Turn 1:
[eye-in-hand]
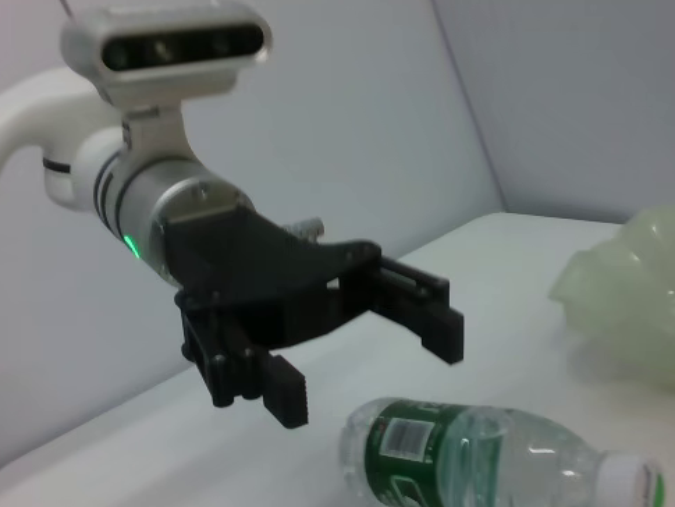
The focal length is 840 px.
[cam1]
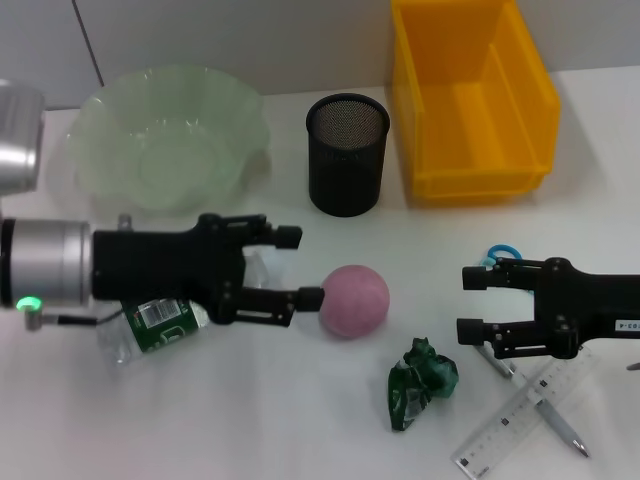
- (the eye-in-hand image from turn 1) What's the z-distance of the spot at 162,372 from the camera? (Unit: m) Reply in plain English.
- 0.885 m or so.
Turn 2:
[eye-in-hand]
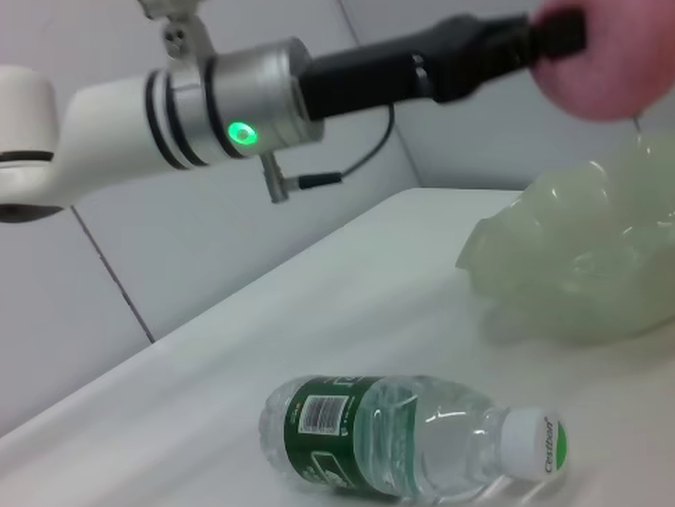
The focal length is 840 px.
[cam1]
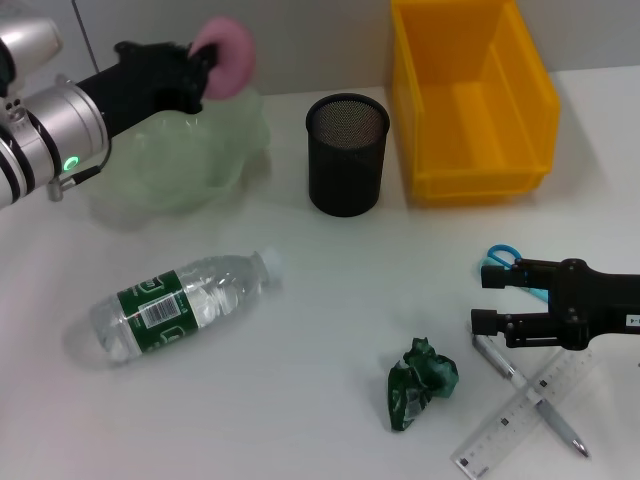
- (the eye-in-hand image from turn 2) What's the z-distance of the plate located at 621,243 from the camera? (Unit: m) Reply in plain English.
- Approximately 0.594 m.
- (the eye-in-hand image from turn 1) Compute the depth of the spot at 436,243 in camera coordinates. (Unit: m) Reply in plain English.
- 0.955 m from the camera.
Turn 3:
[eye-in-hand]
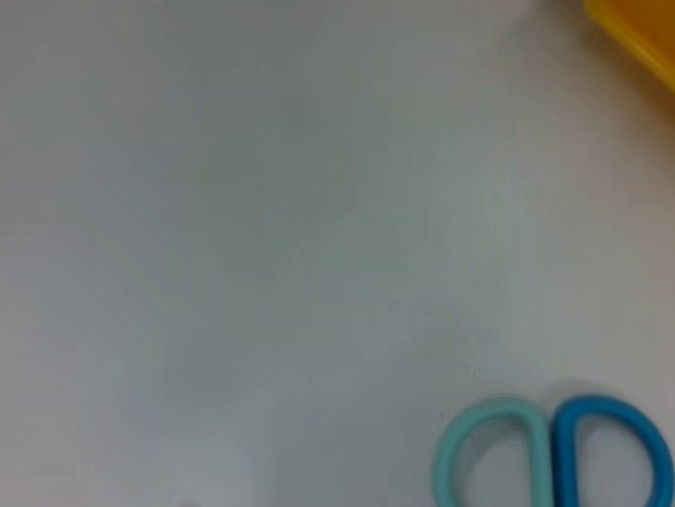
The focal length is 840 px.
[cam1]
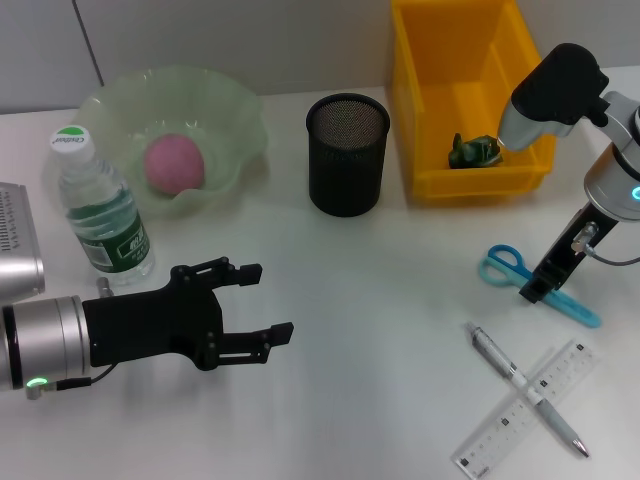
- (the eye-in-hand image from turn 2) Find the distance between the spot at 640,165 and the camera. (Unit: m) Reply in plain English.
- 0.598 m from the camera.
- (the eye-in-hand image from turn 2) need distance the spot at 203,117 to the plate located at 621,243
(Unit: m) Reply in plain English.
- Best guess: 0.313 m.
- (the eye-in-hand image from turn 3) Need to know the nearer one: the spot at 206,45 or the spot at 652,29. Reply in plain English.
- Closer: the spot at 652,29
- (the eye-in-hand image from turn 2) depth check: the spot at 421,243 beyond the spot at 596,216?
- yes
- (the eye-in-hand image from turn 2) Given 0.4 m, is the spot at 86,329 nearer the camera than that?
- no
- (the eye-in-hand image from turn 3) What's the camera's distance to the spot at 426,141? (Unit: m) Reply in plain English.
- Its depth is about 0.206 m.
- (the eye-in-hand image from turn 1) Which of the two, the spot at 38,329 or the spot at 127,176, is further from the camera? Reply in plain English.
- The spot at 38,329 is more distant.
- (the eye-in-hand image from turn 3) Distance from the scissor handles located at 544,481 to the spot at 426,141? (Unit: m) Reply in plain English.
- Best guess: 0.084 m.
